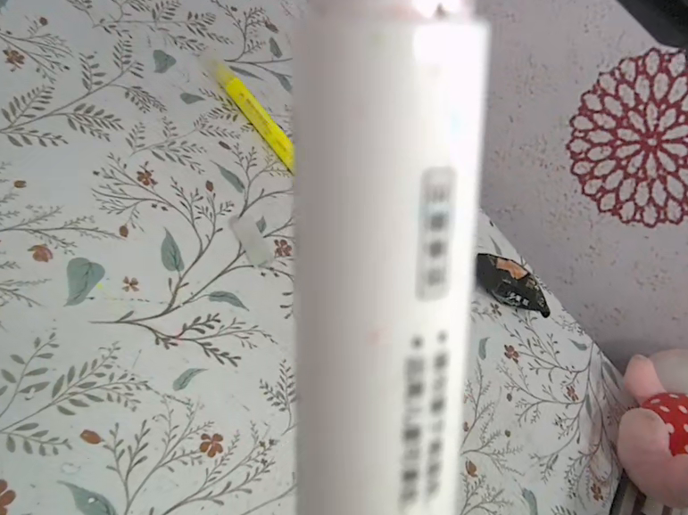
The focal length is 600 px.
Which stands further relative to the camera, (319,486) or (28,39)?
(28,39)

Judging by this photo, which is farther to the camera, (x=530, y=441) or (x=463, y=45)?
(x=530, y=441)

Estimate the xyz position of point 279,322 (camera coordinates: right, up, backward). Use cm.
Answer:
(-4.4, -4.3, -41.2)

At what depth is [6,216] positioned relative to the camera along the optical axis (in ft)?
1.137

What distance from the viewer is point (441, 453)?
0.173ft

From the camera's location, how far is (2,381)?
293 millimetres

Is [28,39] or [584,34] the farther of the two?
[584,34]

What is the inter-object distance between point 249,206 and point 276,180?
0.045 metres

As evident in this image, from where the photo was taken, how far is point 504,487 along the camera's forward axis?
0.438 meters

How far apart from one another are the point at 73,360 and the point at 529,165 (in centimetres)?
53.5

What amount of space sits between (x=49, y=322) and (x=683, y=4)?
32.4cm

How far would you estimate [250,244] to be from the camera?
437mm

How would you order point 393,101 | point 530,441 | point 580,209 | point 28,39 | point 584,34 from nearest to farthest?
point 393,101 < point 28,39 < point 530,441 < point 584,34 < point 580,209

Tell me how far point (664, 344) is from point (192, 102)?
54.9 cm

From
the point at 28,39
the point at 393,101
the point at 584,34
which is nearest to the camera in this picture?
the point at 393,101

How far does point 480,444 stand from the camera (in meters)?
0.450

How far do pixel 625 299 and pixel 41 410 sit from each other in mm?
597

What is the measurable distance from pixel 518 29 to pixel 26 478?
23.85 inches

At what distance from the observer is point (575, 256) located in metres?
0.687

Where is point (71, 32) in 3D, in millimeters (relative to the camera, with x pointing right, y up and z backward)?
(-202, 157, -466)

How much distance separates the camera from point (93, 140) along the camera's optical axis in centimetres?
41.5

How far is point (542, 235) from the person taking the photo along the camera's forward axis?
0.700 m

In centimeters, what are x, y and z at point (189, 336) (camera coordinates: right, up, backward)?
(-9.2, -4.5, -36.6)
